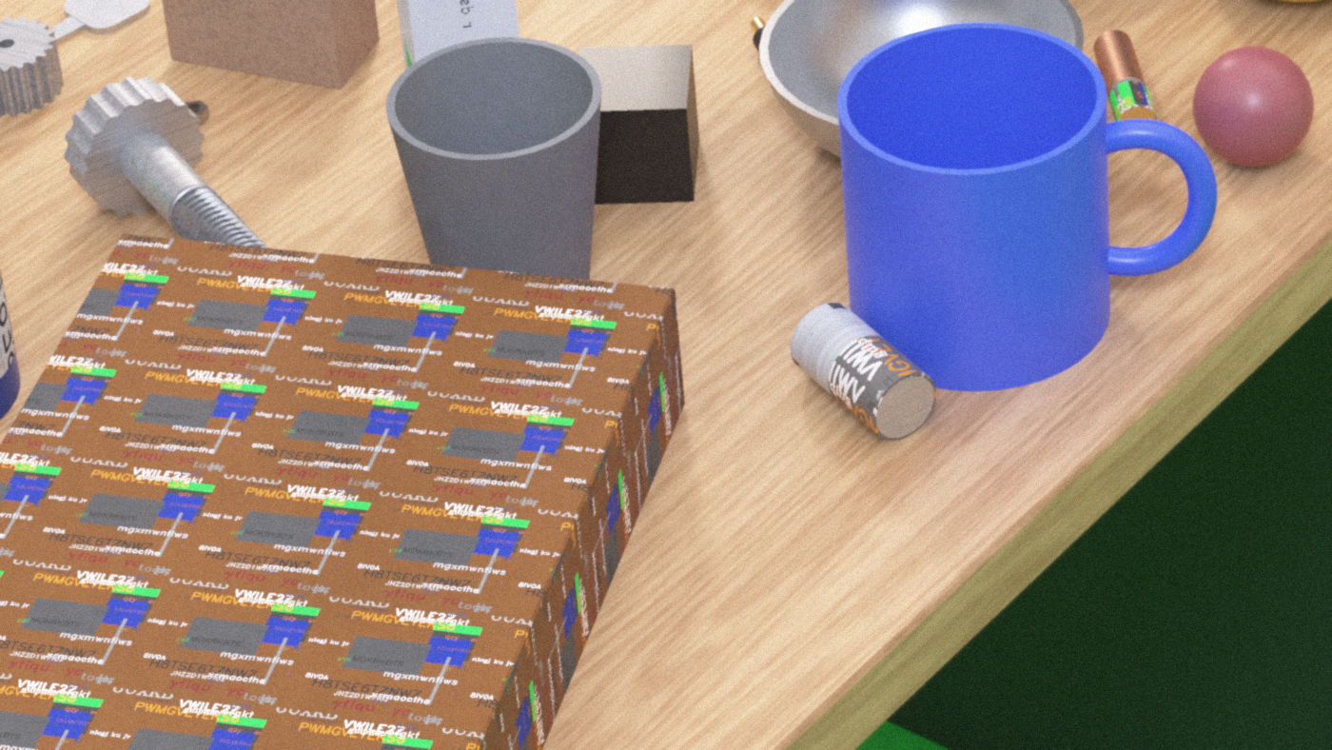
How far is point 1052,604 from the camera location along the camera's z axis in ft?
7.89

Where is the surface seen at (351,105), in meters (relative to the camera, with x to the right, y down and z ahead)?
(-0.117, -0.100, 1.815)

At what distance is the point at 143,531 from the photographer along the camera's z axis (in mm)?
1543

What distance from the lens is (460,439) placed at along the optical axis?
5.147 ft

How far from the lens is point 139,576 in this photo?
60.05 inches

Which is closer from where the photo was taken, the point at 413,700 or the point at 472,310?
the point at 413,700

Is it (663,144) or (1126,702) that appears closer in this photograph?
(663,144)

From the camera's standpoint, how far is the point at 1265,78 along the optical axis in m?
1.72

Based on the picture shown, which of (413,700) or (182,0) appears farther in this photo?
(182,0)

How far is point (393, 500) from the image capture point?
1.55 meters

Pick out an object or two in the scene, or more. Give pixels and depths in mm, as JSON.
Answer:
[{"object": "battery", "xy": [1123, 76], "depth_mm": 1769}, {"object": "mug", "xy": [999, 234], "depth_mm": 1612}]

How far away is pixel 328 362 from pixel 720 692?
0.586 ft

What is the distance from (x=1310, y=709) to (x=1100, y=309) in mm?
706

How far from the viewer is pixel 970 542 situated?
5.211 feet

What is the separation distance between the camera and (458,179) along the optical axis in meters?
1.64

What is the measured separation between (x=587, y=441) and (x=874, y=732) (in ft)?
3.25

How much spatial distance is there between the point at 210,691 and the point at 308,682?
30 mm

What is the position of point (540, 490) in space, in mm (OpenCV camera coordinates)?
(-40, 37, 1545)
